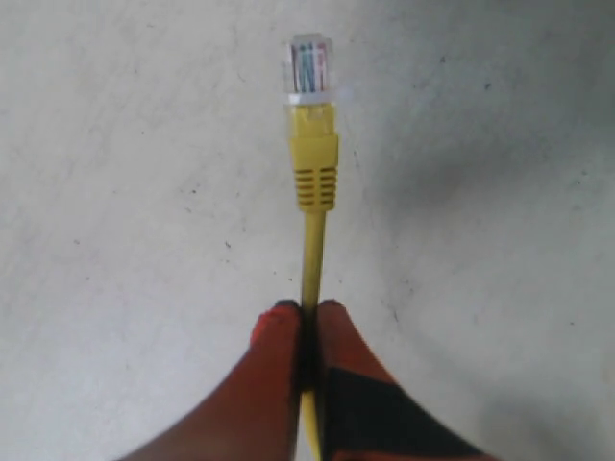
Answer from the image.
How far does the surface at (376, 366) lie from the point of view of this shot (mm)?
~86mm
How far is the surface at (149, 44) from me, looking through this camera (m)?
~0.172m
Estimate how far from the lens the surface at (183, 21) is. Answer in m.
~0.171m
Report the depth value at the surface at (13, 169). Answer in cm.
~17.6cm
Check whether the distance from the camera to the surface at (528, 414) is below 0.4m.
Yes
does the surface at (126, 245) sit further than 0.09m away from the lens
Yes
